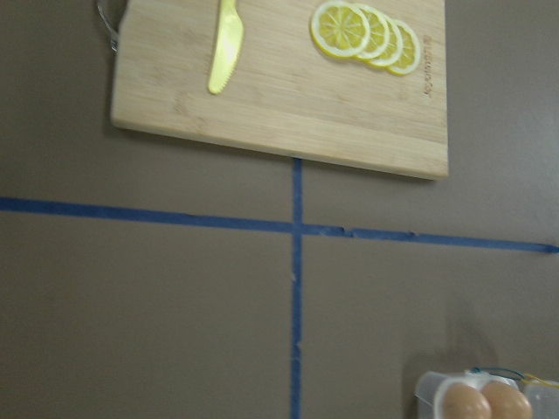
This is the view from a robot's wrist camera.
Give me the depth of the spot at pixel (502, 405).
38.4 cm
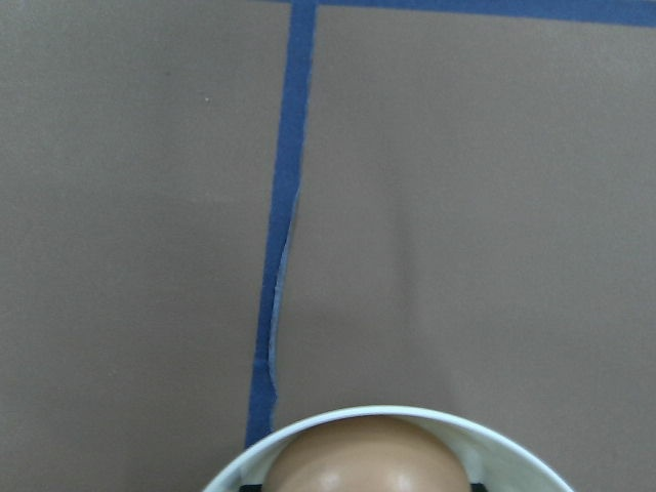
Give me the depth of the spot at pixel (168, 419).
17.1 cm
